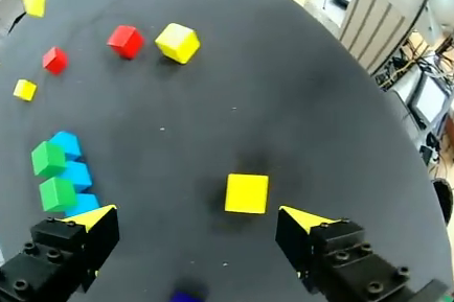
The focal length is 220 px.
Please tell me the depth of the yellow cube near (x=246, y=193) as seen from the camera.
16.4 centimeters
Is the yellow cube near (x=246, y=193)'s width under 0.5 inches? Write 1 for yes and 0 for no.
0
